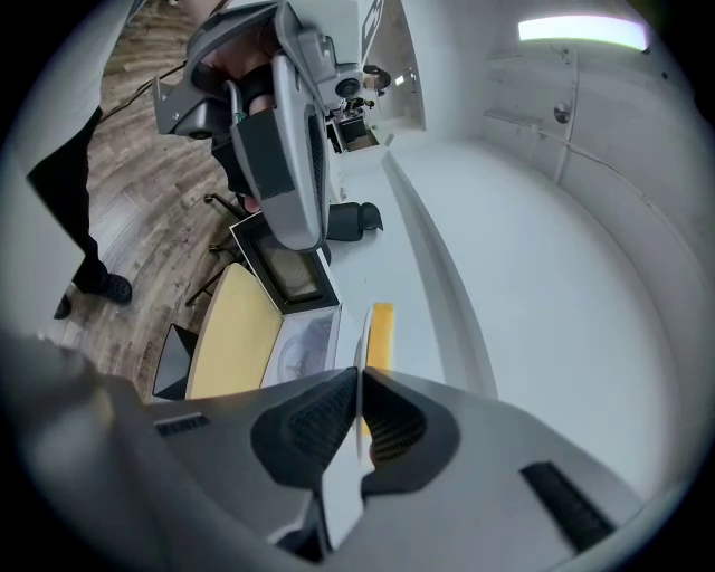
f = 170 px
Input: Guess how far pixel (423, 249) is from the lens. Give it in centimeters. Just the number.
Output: 111.7
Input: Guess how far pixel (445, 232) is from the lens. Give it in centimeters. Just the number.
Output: 93.3
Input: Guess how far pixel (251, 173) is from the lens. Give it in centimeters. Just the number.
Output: 6.6
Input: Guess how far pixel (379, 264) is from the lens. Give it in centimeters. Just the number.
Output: 113.3
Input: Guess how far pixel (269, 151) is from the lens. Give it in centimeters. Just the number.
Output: 5.9
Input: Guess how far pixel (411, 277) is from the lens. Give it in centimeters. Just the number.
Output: 101.6
